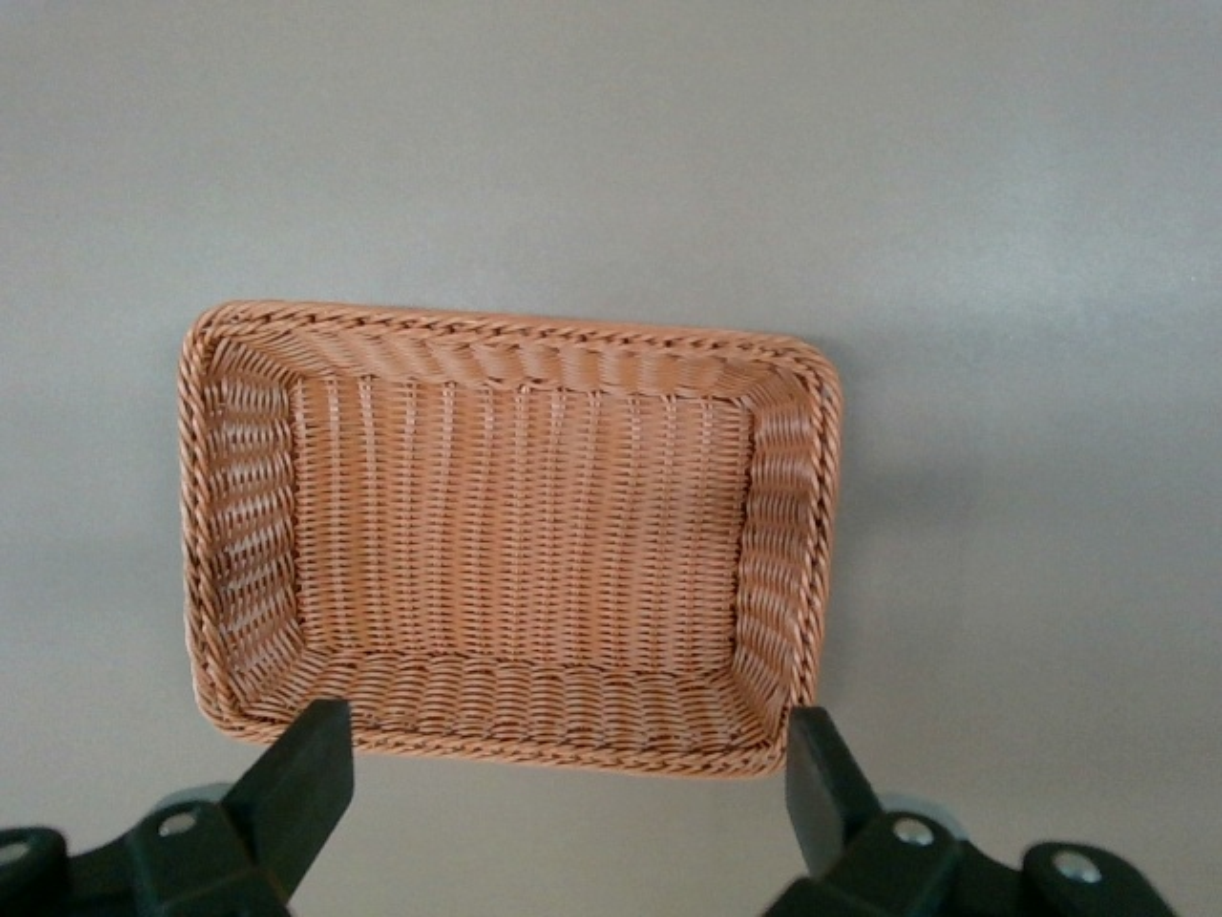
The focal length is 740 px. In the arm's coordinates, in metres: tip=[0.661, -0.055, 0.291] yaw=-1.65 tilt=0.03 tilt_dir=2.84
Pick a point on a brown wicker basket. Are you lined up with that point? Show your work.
Brown wicker basket: at (537, 539)
Spot straight below the gripper: (603, 513)
Gap right in the image ≈ -0.041 m
Gap up in the image ≈ -0.015 m
Image right, in the arm's axes = (cos(yaw), sin(yaw)) = (cos(-1.65), sin(-1.65)) = (-0.079, -0.997)
Image up, in the arm's axes = (-sin(yaw), cos(yaw)) = (0.997, -0.079)
Move = gap right × image right + gap up × image up = -0.041 × (-0.079, -0.997) + (-0.015) × (0.997, -0.079) = (-0.012, 0.042) m
Target = tip + move = (0.661, -0.055) + (-0.012, 0.042) = (0.649, -0.013) m
Length of the move = √((-0.012)² + 0.042²) = 0.044 m
Lined up (within 0.02 m)? 0.044 ≥ 0.02, so no
